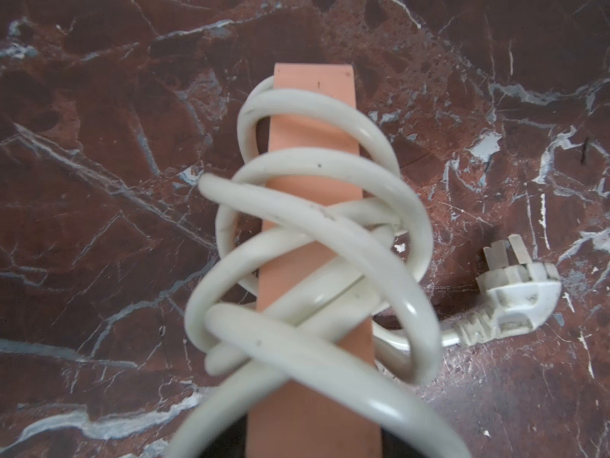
Depth reading at the salmon-pink power strip at 314,130 (inches)?
=> 3.4 in, roughly.
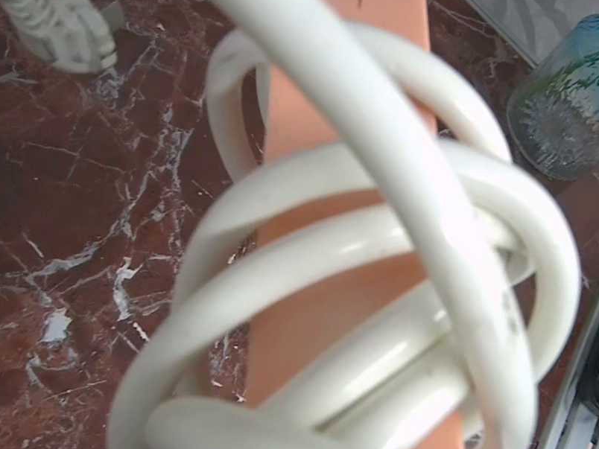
Depth reading at the spot at pixel 128,1 (inches)?
=> 18.1 in, roughly.
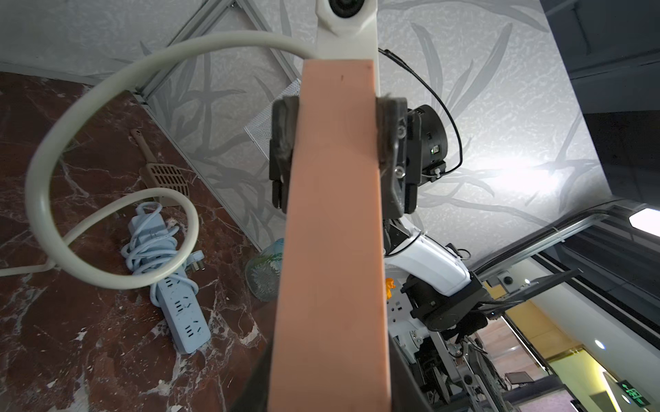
Depth reading at the blue power strip at 172,285 (inches)?
=> 15.4 in, roughly.
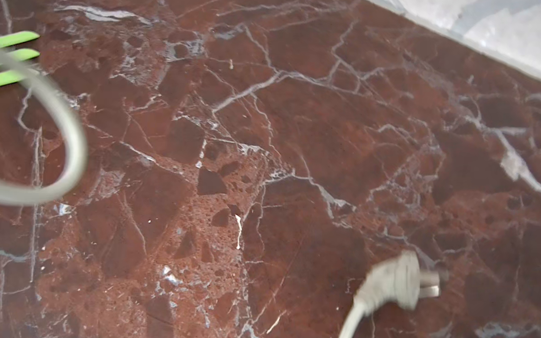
Depth reading at the table at 273,145 (inches)?
=> 11.2 in, roughly.
